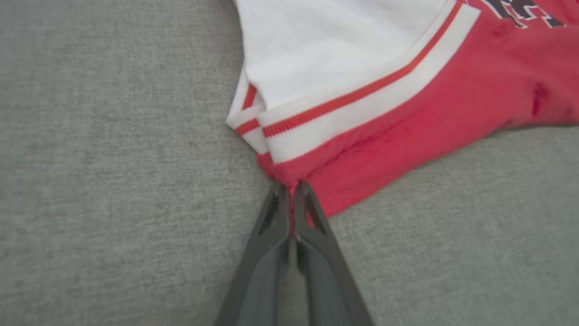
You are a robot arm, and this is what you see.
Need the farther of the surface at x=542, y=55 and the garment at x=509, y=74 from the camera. the surface at x=542, y=55
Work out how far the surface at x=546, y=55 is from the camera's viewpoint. 18 centimeters
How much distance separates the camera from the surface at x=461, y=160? 13 centimeters
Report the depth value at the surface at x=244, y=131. 11 centimeters
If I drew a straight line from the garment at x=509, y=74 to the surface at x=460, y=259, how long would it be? 10 centimeters
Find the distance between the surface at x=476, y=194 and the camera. 12 centimeters
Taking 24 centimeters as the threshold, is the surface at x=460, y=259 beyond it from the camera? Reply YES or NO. NO
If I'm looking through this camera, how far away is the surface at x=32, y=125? 9 centimeters
